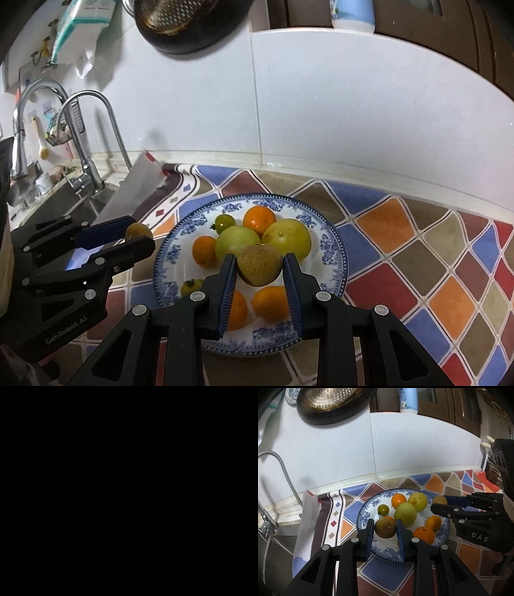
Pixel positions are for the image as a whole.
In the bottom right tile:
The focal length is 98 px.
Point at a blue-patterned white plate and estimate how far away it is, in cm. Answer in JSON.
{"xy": [364, 515], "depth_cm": 22.7}
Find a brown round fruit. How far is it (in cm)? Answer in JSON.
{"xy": [385, 528], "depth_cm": 11.3}
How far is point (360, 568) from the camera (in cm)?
13.8
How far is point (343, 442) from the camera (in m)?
0.218
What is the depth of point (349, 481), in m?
0.287
